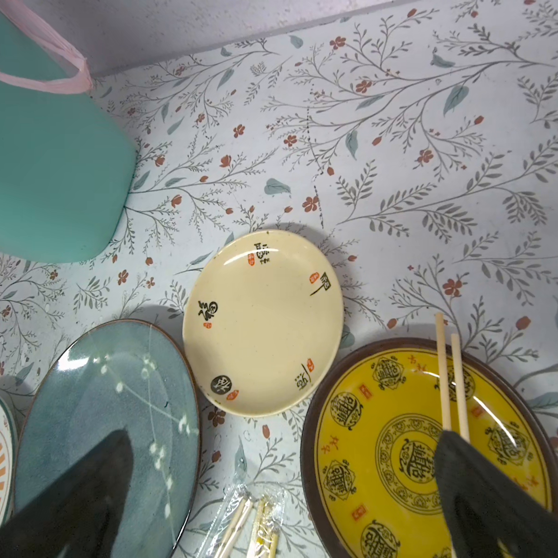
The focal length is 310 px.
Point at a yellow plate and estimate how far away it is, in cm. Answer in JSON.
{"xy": [349, 435], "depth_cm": 22.9}
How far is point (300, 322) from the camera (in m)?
0.270
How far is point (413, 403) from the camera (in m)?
0.221
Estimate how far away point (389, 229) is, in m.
0.271
